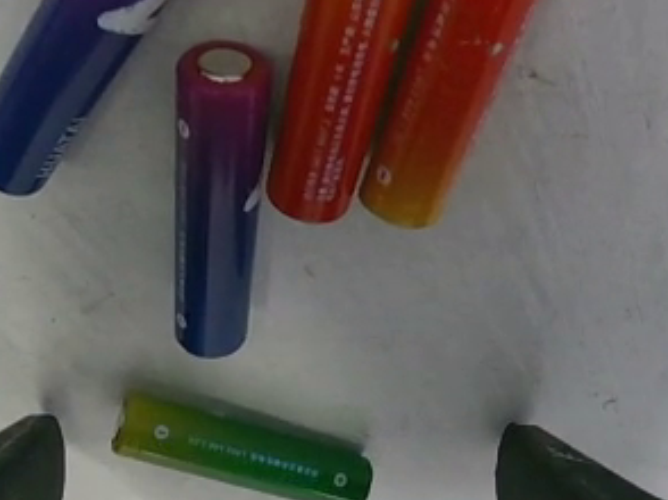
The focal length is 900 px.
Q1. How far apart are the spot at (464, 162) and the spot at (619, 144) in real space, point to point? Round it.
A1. 2cm

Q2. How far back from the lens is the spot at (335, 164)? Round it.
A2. 10cm

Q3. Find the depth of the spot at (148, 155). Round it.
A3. 11cm

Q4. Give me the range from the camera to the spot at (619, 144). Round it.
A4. 11cm

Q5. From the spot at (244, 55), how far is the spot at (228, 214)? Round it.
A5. 2cm

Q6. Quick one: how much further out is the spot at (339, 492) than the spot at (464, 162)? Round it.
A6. 5cm

